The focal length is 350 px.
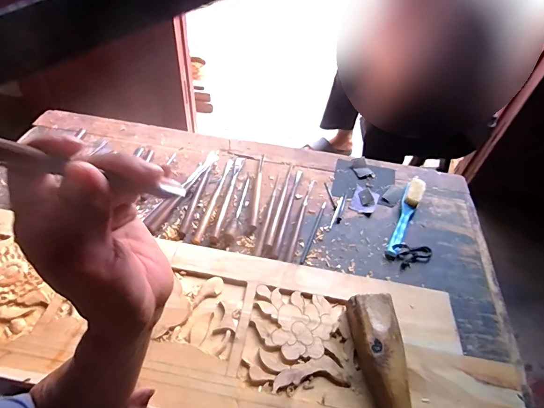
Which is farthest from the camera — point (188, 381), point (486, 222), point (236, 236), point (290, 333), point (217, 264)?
point (486, 222)

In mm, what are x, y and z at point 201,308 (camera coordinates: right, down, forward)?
(-112, 164, 546)

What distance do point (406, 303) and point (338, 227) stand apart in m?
0.22

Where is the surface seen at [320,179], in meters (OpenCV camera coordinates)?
(0.116, -0.059, 0.826)

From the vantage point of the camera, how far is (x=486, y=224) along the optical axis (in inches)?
50.98

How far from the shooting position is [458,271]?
0.68 meters

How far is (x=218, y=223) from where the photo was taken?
71.5cm

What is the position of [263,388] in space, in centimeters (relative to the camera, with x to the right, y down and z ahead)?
(-1.1, 25.8, 48.4)

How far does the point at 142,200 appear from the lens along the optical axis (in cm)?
75.7

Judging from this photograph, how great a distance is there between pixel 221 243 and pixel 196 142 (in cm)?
32.3

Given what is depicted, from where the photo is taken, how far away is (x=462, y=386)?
1.630 ft

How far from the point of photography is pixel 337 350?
20.28 inches

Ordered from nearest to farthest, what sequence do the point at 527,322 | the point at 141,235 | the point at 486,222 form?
1. the point at 141,235
2. the point at 527,322
3. the point at 486,222

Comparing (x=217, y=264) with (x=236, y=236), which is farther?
(x=236, y=236)

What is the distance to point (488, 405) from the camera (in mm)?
478

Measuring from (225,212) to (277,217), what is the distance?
11.0cm

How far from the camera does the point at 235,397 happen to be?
0.48 m

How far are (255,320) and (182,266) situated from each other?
15.4cm

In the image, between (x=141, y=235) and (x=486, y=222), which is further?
(x=486, y=222)

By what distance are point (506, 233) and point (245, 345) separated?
114.9cm

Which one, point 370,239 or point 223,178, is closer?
point 370,239

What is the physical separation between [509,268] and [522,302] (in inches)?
4.73

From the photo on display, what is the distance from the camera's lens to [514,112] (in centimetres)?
123.9
